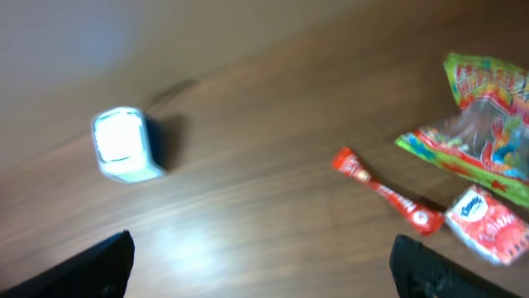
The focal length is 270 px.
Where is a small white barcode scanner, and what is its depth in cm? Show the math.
Location: (126, 132)
Endpoints: (122, 107), (132, 182)
Size in pixels = √((132 − 122)² + (182 − 107)²) = 76 px
Real size ≈ 14.2 cm
Distance from the camera = focal length × real size / size in pixels = 270 × 14.2 / 76 = 50.4 cm
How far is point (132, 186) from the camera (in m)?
0.534
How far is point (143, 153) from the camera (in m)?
0.463
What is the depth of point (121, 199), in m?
0.534
